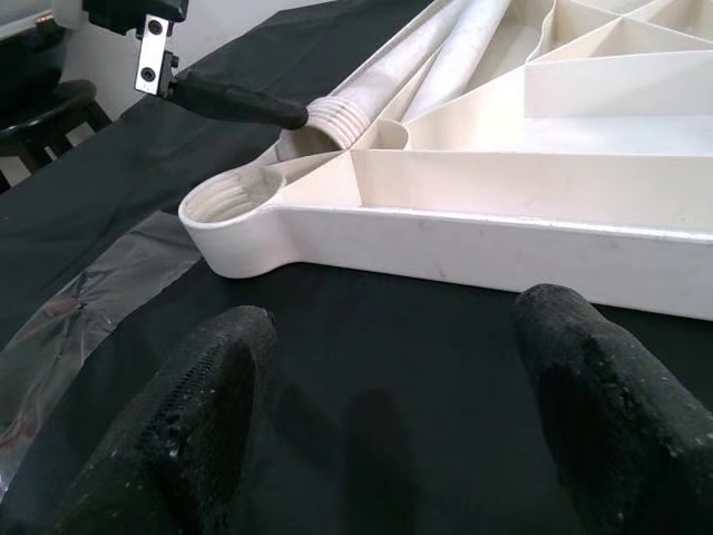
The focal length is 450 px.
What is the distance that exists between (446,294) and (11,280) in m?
0.30

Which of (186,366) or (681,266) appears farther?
(681,266)

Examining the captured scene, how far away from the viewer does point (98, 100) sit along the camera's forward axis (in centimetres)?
97.4

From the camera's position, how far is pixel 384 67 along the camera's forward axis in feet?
1.00

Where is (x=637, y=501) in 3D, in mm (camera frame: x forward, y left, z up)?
(62, -38, -33)

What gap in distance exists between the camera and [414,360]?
0.582 feet

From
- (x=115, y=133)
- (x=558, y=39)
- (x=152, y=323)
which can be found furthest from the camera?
(x=115, y=133)

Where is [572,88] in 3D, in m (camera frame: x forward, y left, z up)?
(0.276, -0.131, 0.107)

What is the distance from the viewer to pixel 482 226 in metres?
0.16

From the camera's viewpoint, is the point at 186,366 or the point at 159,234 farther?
the point at 159,234

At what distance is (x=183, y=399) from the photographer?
66 mm

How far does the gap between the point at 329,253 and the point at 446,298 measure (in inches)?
2.42

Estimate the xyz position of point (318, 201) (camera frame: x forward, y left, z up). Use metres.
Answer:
(0.240, 0.022, 0.033)

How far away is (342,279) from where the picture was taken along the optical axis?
0.730 ft

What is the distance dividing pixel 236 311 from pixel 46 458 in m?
0.17

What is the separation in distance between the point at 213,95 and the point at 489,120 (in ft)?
0.53

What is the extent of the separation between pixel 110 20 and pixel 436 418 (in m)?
0.24

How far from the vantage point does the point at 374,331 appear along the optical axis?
19.3cm

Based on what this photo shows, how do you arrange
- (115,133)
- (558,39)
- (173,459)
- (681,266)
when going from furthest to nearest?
(115,133) > (558,39) > (681,266) > (173,459)

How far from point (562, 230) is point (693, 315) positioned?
0.05 metres

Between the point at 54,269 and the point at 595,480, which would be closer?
the point at 595,480

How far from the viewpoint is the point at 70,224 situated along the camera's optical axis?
0.36 m

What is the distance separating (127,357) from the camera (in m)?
0.23
